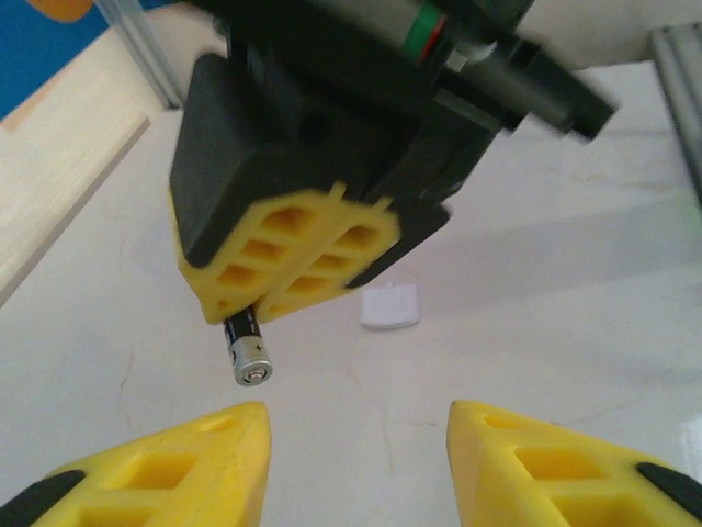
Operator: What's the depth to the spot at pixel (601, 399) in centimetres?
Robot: 28.2
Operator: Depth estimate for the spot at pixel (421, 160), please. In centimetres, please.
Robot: 8.2
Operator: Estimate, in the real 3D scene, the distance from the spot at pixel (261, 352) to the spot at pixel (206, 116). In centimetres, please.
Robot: 6.0
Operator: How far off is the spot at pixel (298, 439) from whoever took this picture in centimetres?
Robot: 31.4
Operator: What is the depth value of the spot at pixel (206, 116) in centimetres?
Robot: 9.3
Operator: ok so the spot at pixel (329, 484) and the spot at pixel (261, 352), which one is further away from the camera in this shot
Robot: spot at pixel (329, 484)
